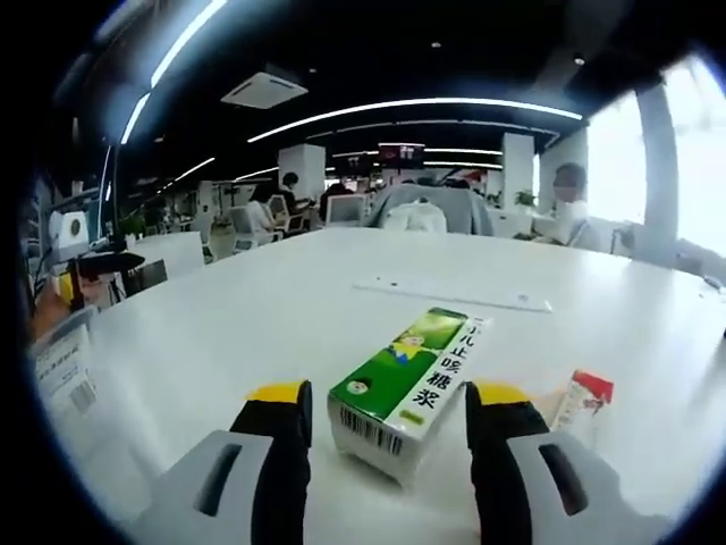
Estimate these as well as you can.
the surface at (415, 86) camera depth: 2760 millimetres
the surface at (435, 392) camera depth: 102 millimetres
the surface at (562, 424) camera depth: 99 millimetres
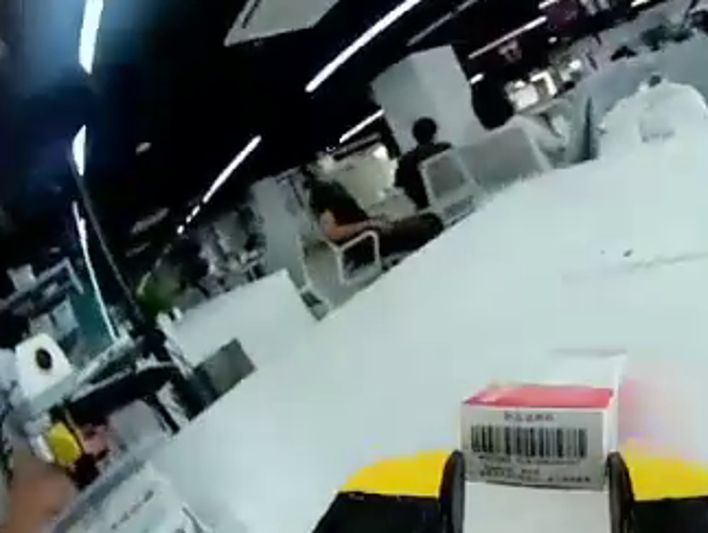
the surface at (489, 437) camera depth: 108 millimetres
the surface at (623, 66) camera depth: 991 millimetres
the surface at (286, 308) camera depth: 2202 millimetres
